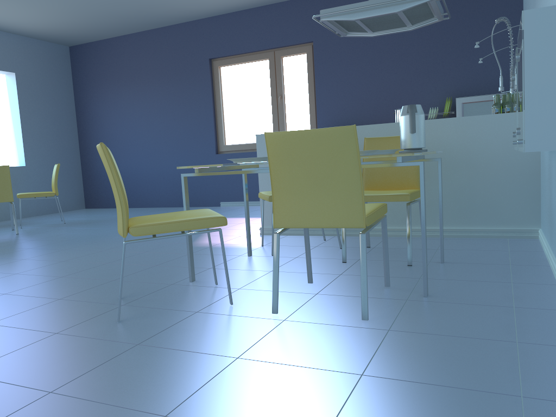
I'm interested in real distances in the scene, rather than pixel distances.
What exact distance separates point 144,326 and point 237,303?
40 centimetres

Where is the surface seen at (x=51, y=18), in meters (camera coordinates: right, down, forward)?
(-2.81, -2.36, 5.99)

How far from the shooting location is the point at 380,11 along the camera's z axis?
3305 millimetres

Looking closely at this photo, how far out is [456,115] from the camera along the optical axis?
15.9 ft

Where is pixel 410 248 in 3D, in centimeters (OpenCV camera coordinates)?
(69, 21, 251)

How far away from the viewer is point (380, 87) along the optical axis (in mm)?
5503

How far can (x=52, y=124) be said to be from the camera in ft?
23.3

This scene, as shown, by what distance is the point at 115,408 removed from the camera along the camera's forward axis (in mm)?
1208

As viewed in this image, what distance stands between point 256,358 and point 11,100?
6607 mm

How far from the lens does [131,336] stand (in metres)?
1.71

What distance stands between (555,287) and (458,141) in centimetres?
141

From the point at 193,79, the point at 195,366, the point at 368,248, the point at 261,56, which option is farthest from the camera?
the point at 193,79

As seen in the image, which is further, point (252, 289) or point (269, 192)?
point (269, 192)

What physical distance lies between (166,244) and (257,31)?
11.5 ft

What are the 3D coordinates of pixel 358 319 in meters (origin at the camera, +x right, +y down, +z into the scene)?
(0.29, 0.40, 1.75)

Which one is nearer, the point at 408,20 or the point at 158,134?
the point at 408,20

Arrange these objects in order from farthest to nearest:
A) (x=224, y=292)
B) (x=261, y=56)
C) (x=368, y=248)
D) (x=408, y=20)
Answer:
(x=261, y=56) > (x=408, y=20) > (x=368, y=248) > (x=224, y=292)

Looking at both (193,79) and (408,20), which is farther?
(193,79)

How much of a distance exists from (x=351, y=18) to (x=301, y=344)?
102 inches

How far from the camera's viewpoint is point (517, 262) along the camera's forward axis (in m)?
2.46

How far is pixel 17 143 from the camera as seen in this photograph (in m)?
6.69

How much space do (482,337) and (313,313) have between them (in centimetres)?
61

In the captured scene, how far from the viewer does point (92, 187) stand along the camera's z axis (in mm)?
7514
